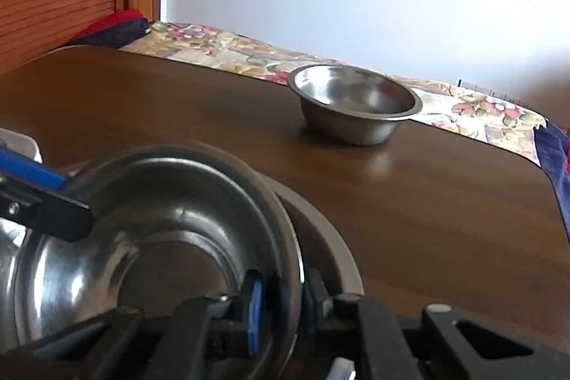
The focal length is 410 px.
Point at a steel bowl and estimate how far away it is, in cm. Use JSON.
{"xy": [369, 122], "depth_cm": 33.9}
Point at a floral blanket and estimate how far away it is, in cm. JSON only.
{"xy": [480, 117], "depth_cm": 114.0}
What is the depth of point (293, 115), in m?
0.409
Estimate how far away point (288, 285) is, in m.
0.122
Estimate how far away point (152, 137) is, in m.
0.343
